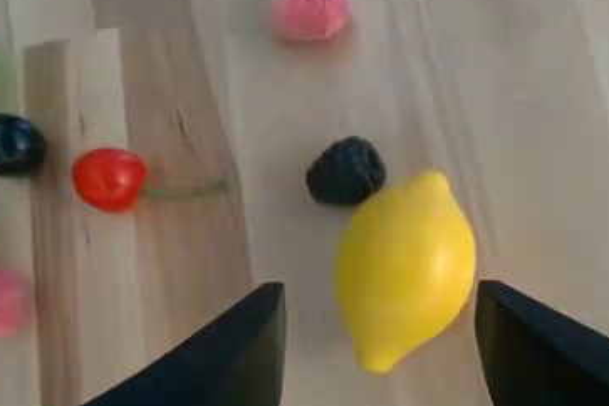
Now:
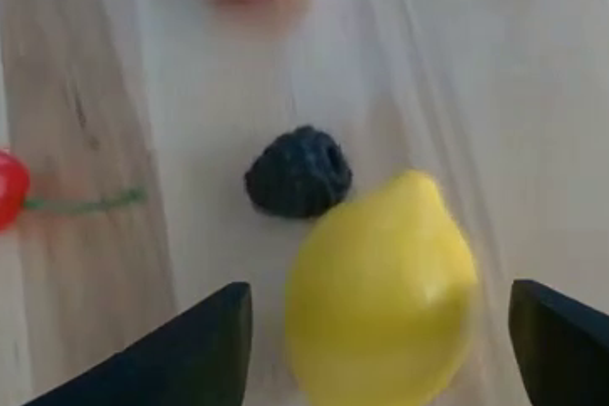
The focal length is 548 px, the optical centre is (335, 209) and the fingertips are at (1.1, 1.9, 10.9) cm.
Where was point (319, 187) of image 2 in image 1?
[361, 181]
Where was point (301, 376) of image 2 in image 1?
[347, 315]
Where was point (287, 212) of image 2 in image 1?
[337, 200]
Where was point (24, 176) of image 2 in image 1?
[142, 171]
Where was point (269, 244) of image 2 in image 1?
[322, 224]
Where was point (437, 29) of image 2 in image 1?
[453, 64]
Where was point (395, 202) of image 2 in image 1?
[416, 189]
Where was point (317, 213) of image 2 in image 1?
[360, 201]
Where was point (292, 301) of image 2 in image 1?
[340, 268]
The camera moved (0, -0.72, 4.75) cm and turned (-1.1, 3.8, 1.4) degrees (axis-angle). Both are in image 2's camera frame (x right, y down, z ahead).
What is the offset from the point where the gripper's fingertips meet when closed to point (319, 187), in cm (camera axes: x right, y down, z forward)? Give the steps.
Same point in image 1: (361, 181)
Lens distortion: small
Without the rotation = (361, 181) rotated by (1.1, -3.8, -1.4) degrees = (324, 170)
Disparity in y = 170 - 187 = -17 px
Pixels from centre = 170 - 209 = -39 px
Depth = (focal length × move down - pixels from centre × move ahead) / disparity = (548 × (-0.72) - (-39) × 4.75) / (-17) = (-394.56 - (-185.25)) / (-17) = -209.31 / (-17) = 12.3 cm
Right of the camera = (x - centre x) × depth / focal length = (319 - 335) × 12.3 / 548 = -0.4 cm
Down from the camera = (y - centre y) × depth / focal length = (187 - 209) × 12.3 / 548 = -0.5 cm
From the fingertips = (right, down, depth) - fingertips = (-0.4, -0.5, 12.3) - (1.1, 1.9, 10.9) = (-1.5, -2.4, 1.4) cm
Would the fingertips close on that exact spot? no
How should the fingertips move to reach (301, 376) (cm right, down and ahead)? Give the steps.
Same point in image 1: (347, 315)
Lens distortion: small
Without the rotation = (347, 315) rotated by (1.1, -3.8, -1.4) degrees = (313, 304)
Disparity in y = 304 - 376 = -72 px
Pixels from centre = 304 - 209 = 95 px
Depth = (focal length × move down - pixels from centre × move ahead) / disparity = (548 × (-0.72) - 95 × 4.75) / (-72) = (-394.56 - 451.25) / (-72) = -845.81 / (-72) = 11.7 cm
Right of the camera = (x - centre x) × depth / focal length = (301 - 335) × 11.7 / 548 = -0.7 cm
Down from the camera = (y - centre y) × depth / focal length = (376 - 209) × 11.7 / 548 = 3.6 cm
From the fingertips = (right, down, depth) - fingertips = (-0.7, 3.6, 11.7) - (1.1, 1.9, 10.9) = (-1.8, 1.7, 0.8) cm
Would the fingertips close on that exact spot? no
